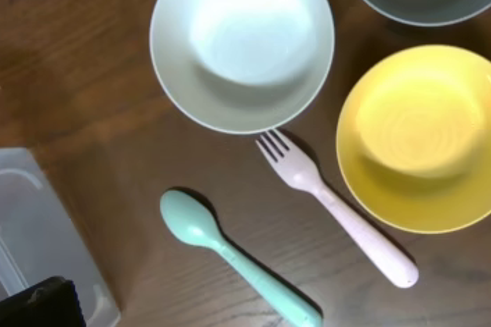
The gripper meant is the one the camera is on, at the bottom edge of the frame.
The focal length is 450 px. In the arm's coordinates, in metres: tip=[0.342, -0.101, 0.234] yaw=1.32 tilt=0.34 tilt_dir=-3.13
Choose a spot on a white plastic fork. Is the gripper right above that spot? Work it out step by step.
White plastic fork: at (288, 159)
Going straight down, the gripper lands at: (320, 171)
Gap right in the image ≈ -0.024 m
Gap up in the image ≈ 0.009 m
Image right, in the arm's axes = (cos(yaw), sin(yaw)) = (cos(1.32), sin(1.32)) = (0.248, 0.969)
Image up, in the arm's axes = (-sin(yaw), cos(yaw)) = (-0.969, 0.248)
Move = gap right × image right + gap up × image up = -0.024 × (0.248, 0.969) + 0.009 × (-0.969, 0.248) = (-0.015, -0.021) m
Goal = tip + move = (0.342, -0.101) + (-0.015, -0.021) = (0.327, -0.122) m
Length of the move = √((-0.015)² + (-0.021)²) = 0.026 m
Lined up (within 0.02 m)? 0.026 ≥ 0.02, so no
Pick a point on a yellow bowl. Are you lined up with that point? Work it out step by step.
Yellow bowl: at (434, 117)
Going straight down, the gripper lands at: (320, 171)
Gap right in the image ≈ 0.080 m
Gap up in the image ≈ 0.041 m
Image right, in the arm's axes = (cos(yaw), sin(yaw)) = (cos(1.32), sin(1.32)) = (0.248, 0.969)
Image up, in the arm's axes = (-sin(yaw), cos(yaw)) = (-0.969, 0.248)
Move = gap right × image right + gap up × image up = 0.080 × (0.248, 0.969) + 0.041 × (-0.969, 0.248) = (-0.020, 0.088) m
Goal = tip + move = (0.342, -0.101) + (-0.020, 0.088) = (0.322, -0.013) m
Length of the move = √((-0.020)² + 0.088²) = 0.090 m
Lined up (within 0.02 m)? 0.090 ≥ 0.02, so no
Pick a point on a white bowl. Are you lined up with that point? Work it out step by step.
White bowl: at (242, 20)
Going straight down, the gripper lands at: (320, 171)
Gap right in the image ≈ -0.058 m
Gap up in the image ≈ 0.111 m
Image right, in the arm's axes = (cos(yaw), sin(yaw)) = (cos(1.32), sin(1.32)) = (0.248, 0.969)
Image up, in the arm's axes = (-sin(yaw), cos(yaw)) = (-0.969, 0.248)
Move = gap right × image right + gap up × image up = -0.058 × (0.248, 0.969) + 0.111 × (-0.969, 0.248) = (-0.122, -0.029) m
Goal = tip + move = (0.342, -0.101) + (-0.122, -0.029) = (0.220, -0.130) m
Length of the move = √((-0.122)² + (-0.029)²) = 0.125 m
Lined up (within 0.02 m)? 0.125 ≥ 0.02, so no
